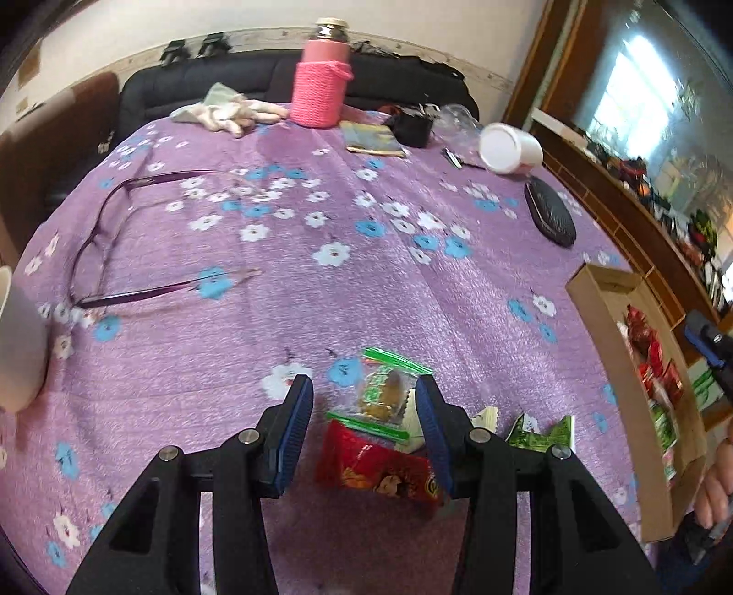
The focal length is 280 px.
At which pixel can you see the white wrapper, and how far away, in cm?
(486,418), 13.4 cm

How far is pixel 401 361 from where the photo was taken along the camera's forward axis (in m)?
0.16

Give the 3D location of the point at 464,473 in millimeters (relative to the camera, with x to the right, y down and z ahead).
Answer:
(28, 46, 65)

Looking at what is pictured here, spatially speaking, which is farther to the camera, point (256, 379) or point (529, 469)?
point (256, 379)

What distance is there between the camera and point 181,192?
0.22 metres

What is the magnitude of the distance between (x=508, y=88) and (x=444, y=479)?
2021mm

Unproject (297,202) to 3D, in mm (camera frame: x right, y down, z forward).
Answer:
(-60, -93, 232)

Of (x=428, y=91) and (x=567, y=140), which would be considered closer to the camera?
(x=567, y=140)

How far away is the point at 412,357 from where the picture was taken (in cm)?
16.5

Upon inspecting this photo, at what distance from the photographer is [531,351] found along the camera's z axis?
0.18 meters

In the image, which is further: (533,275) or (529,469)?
(533,275)

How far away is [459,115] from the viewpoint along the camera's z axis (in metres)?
0.38

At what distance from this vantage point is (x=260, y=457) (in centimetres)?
7.1

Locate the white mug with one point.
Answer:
(19, 348)

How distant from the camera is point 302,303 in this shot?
172mm

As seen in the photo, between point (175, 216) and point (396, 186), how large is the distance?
0.22 meters

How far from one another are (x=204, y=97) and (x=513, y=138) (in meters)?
1.25

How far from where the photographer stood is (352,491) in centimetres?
11.4
